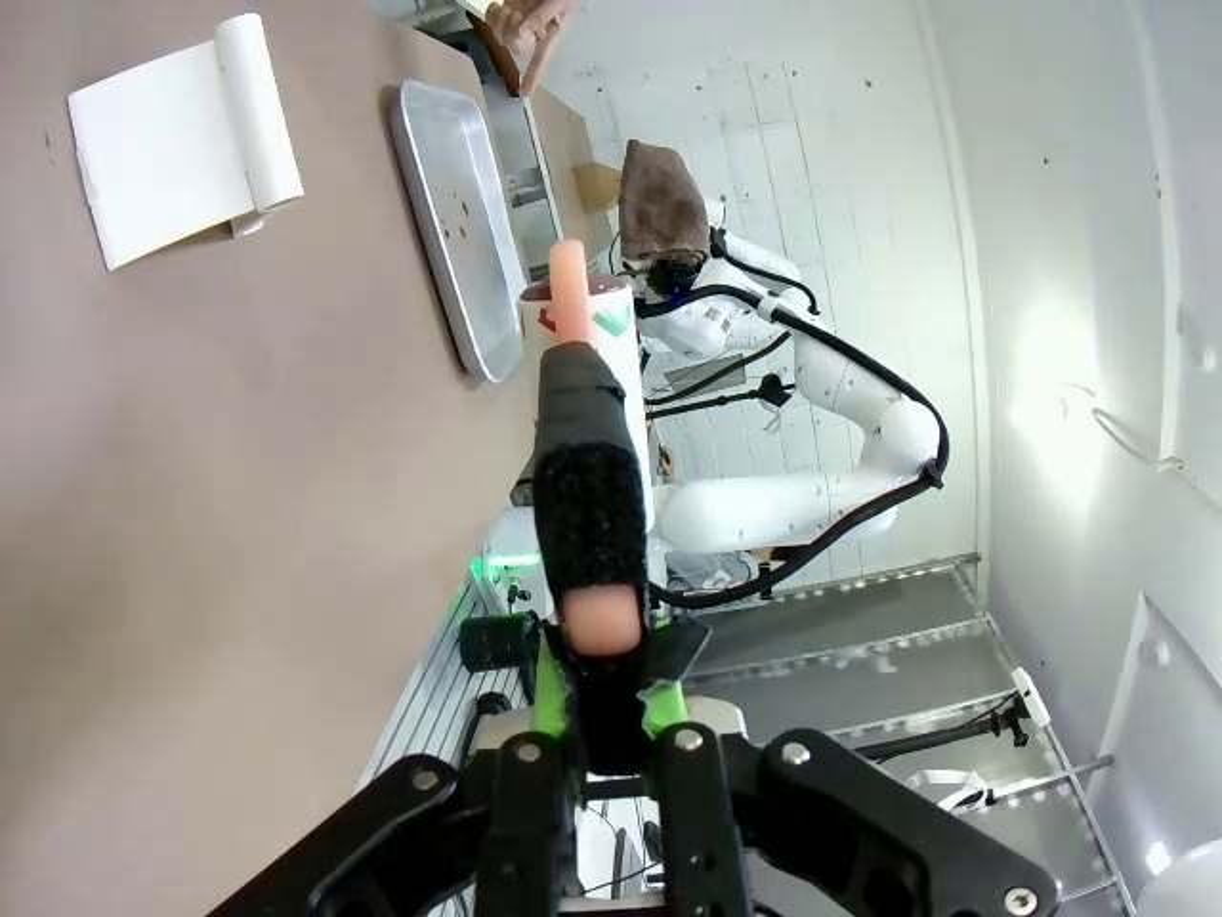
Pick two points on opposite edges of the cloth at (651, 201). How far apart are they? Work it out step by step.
Actual size: about 10.7 cm
Endpoints: (621, 198), (703, 207)
Apparent size = sqrt((703 - 621)^2 + (207 - 198)^2) = 82 px
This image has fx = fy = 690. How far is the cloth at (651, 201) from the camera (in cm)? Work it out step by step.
Distance from the camera = focal length * actual size / apparent size = 690 * 10.7 / 82 = 90.0 cm
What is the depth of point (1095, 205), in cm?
222.3
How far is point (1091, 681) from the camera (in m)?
2.844
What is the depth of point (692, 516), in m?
0.973
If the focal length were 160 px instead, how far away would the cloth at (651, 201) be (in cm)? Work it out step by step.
Distance from the camera = focal length * actual size / apparent size = 160 * 10.7 / 82 = 20.9 cm
